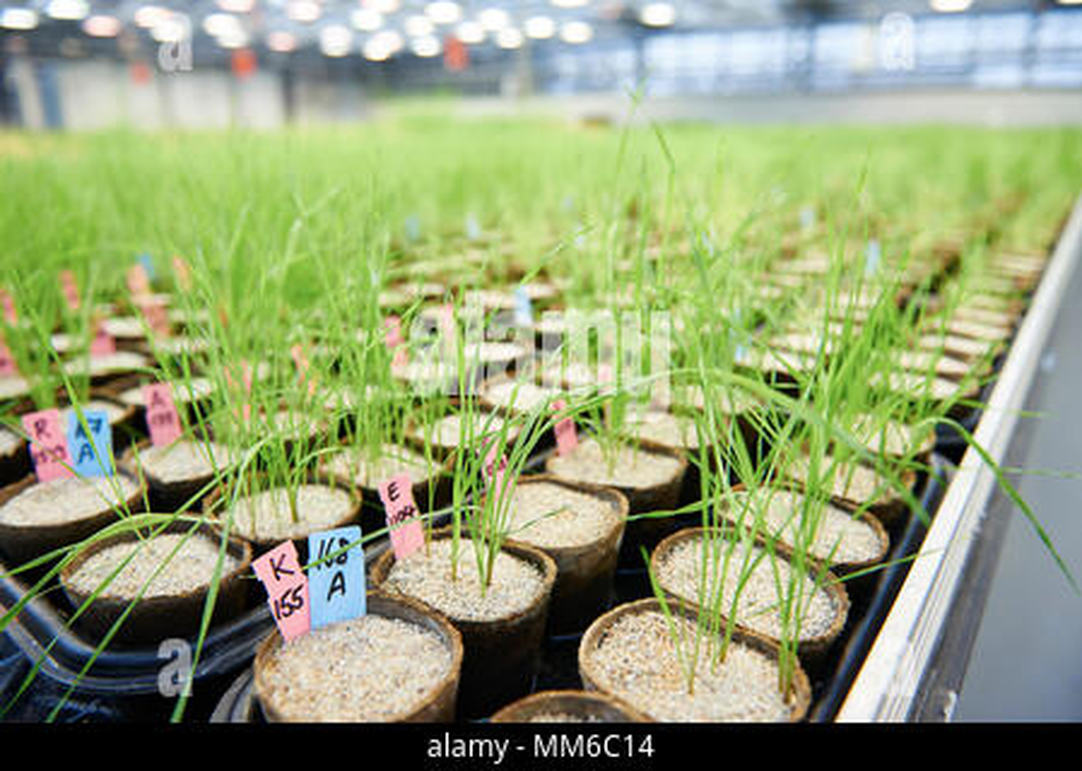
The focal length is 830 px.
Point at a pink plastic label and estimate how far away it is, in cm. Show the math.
Location: (285, 589)
Endpoints: (275, 548), (297, 637)
Size in the image = √((297 − 275)² + (637 − 548)²) = 92 px
Actual size ≈ 3.2 cm
Depth = focal length × actual size ÷ size in the image = 830 × 3.2 ÷ 92 = 28.9 cm
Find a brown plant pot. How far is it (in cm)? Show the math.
Location: (685, 613)
Endpoints: (584, 634), (806, 675)
Size in the image = √((806 − 584)² + (675 − 634)²) = 226 px
Actual size ≈ 7.8 cm
Depth = focal length × actual size ÷ size in the image = 830 × 7.8 ÷ 226 = 28.6 cm
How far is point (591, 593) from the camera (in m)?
0.35
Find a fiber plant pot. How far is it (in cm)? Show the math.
Location: (659, 671)
Endpoints: (579, 644), (810, 702)
Size in the image = √((810 − 579)² + (702 − 644)²) = 238 px
Actual size ≈ 8.1 cm
Depth = focal length × actual size ÷ size in the image = 830 × 8.1 ÷ 238 = 28.2 cm
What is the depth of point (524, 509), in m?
0.38
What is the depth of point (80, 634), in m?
0.32
